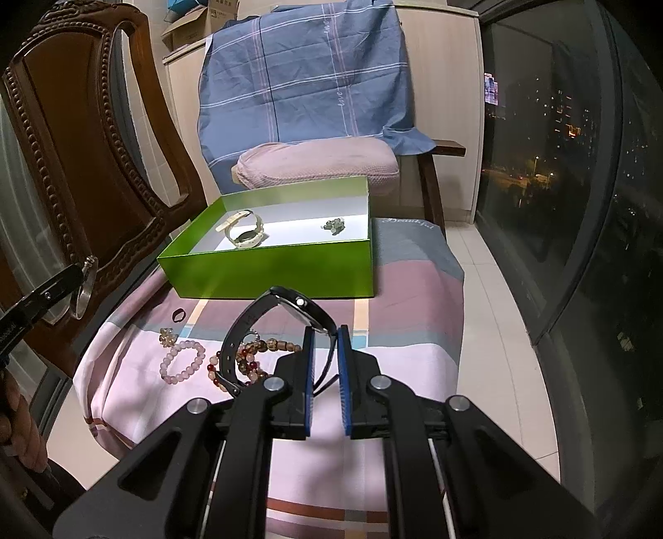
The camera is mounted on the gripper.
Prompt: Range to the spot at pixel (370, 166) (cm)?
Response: 45.2 centimeters

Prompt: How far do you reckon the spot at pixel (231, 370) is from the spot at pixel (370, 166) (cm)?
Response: 43.3 centimeters

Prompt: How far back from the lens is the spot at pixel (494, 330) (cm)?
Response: 67.8 centimeters

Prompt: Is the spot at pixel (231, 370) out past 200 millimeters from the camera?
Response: no

